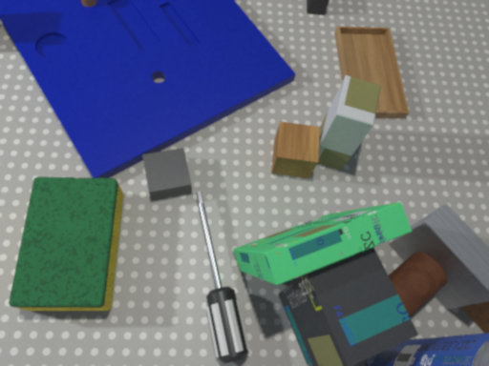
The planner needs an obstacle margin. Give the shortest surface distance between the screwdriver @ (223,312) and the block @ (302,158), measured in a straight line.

around 6 centimetres

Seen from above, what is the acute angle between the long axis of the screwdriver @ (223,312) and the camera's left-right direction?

around 76 deg

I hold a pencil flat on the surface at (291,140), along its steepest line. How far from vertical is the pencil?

around 90 deg

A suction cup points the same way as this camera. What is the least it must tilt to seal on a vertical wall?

around 67 deg

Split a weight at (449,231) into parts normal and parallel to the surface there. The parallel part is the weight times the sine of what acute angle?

around 0 deg

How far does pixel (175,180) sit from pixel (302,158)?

around 10 centimetres

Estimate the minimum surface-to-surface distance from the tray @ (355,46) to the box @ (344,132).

around 2 centimetres

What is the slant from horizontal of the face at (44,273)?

around 0 deg

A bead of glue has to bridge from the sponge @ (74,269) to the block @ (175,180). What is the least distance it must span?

around 2 centimetres

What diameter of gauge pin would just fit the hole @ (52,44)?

around 3 centimetres

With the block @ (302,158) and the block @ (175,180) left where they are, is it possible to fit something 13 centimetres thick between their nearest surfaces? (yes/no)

no

